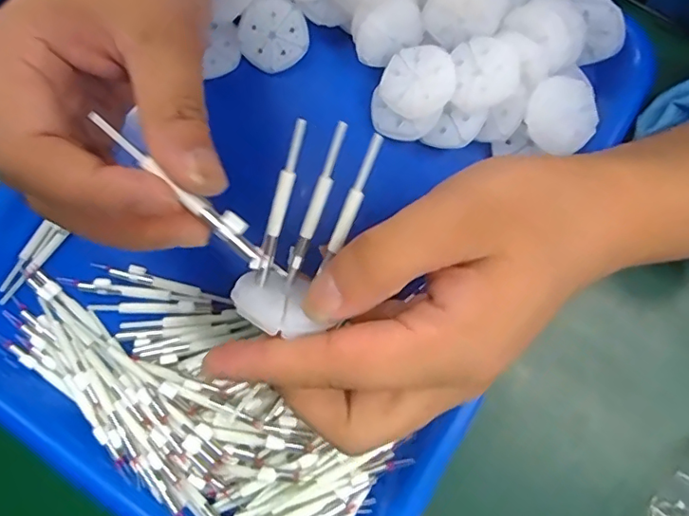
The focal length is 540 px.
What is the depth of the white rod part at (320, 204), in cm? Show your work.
Edge pixels: (346, 123), (288, 281)
Physical size ≈ 6.4 cm
Size in the image = √((346 − 288)² + (281 − 123)²) = 168 px
Depth = focal length × physical size ÷ size in the image = 540 × 6.4 ÷ 168 = 20.6 cm
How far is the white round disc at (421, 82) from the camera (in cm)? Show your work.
Edge pixels: (377, 87), (455, 87)
Physical size ≈ 4.0 cm
Size in the image = 455 − 377 = 78 px
Depth = focal length × physical size ÷ size in the image = 540 × 4.0 ÷ 78 = 27.7 cm
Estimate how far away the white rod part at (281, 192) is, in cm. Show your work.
Edge pixels: (302, 118), (260, 286)
Physical size ≈ 6.4 cm
Size in the image = √((302 − 260)² + (286 − 118)²) = 173 px
Depth = focal length × physical size ÷ size in the image = 540 × 6.4 ÷ 173 = 20.0 cm
